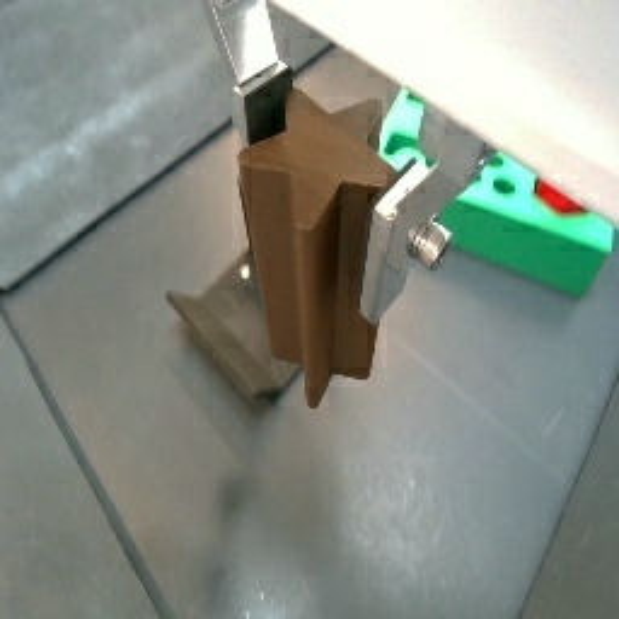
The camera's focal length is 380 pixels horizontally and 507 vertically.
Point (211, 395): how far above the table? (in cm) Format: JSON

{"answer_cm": 0.0}

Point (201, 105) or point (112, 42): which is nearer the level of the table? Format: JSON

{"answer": "point (201, 105)"}

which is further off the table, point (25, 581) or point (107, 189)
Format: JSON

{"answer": "point (25, 581)"}

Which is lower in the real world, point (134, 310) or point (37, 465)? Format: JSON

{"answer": "point (134, 310)"}

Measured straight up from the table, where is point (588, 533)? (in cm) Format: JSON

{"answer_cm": 2.2}

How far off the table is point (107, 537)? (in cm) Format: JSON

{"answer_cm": 1.6}

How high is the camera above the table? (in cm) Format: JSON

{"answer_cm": 29.7}

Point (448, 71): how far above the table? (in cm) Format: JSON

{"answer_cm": 26.0}

